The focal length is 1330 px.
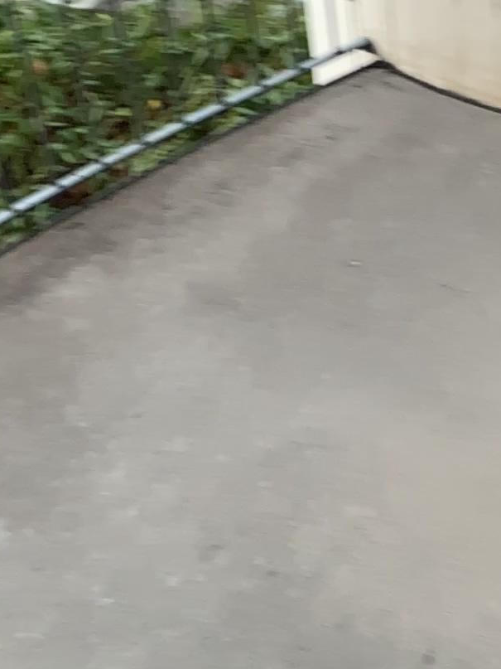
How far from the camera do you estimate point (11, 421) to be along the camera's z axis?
244 centimetres

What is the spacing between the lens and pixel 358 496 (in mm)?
2170

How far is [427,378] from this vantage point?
2.39m

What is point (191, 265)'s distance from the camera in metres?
2.78

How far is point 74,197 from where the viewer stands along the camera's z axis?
3085 mm

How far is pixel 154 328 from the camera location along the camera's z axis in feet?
8.59

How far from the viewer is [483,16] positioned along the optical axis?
3.10 meters

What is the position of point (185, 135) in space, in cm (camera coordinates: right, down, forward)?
(-16, -49, 325)

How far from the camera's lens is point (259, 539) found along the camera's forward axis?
2118 mm

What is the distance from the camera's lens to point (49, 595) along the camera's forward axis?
2074 mm
